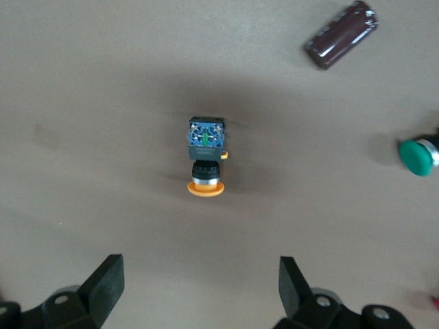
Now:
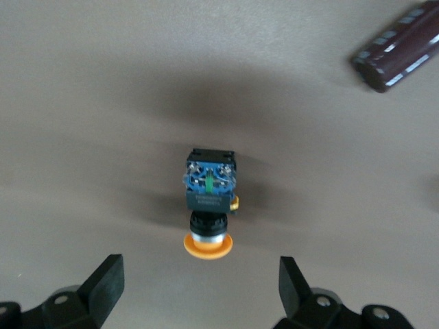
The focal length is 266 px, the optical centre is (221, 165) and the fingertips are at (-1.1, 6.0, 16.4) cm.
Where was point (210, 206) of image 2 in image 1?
[206, 155]
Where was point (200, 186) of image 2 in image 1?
[199, 140]
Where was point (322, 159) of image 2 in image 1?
[288, 122]
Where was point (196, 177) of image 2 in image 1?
[196, 135]
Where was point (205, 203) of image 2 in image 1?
[203, 153]
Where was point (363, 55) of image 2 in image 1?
[309, 43]
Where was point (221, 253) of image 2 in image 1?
[215, 192]
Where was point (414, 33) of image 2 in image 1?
[341, 28]
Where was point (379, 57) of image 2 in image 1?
[319, 45]
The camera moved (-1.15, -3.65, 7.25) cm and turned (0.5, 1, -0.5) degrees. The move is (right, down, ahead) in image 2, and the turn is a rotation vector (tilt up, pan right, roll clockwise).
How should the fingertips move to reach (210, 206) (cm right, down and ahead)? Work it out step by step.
In image 1: (206, 155)
Lens distortion: small
Without the rotation = (206, 155) rotated by (-0.5, -1, 0.5) degrees = (201, 157)
Disparity in y = 157 - 206 = -49 px
Pixels from centre = 157 - 165 = -8 px
Depth = (focal length * move down - pixels from centre * move ahead) / disparity = (266 * (-3.65) - (-8) * 7.25) / (-49) = (-970.9 - (-58)) / (-49) = -912.9 / (-49) = 18.6 cm
Right of the camera = (x - centre x) * depth / focal length = (210 - 221) * 18.6 / 266 = -0.8 cm
Down from the camera = (y - centre y) * depth / focal length = (206 - 165) * 18.6 / 266 = 2.9 cm
From the fingertips = (right, down, depth) - fingertips = (-0.8, 2.9, 18.6) - (-1.1, 6.0, 16.4) = (0.3, -3.1, 2.2) cm
Between the fingers? no
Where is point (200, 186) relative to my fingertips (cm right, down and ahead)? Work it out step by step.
In image 1: (199, 140)
Lens distortion: small
Without the rotation = (199, 140) rotated by (-0.5, -1, 0.5) degrees = (195, 142)
Disparity in y = 142 - 186 = -44 px
Pixels from centre = 142 - 165 = -23 px
Depth = (focal length * move down - pixels from centre * move ahead) / disparity = (266 * (-3.65) - (-23) * 7.25) / (-44) = (-970.9 - (-166.75)) / (-44) = -804.15 / (-44) = 18.3 cm
Right of the camera = (x - centre x) * depth / focal length = (200 - 221) * 18.3 / 266 = -1.4 cm
Down from the camera = (y - centre y) * depth / focal length = (186 - 165) * 18.3 / 266 = 1.4 cm
From the fingertips = (right, down, depth) - fingertips = (-1.4, 1.4, 18.3) - (-1.1, 6.0, 16.4) = (-0.3, -4.6, 1.9) cm
Between the fingers? no
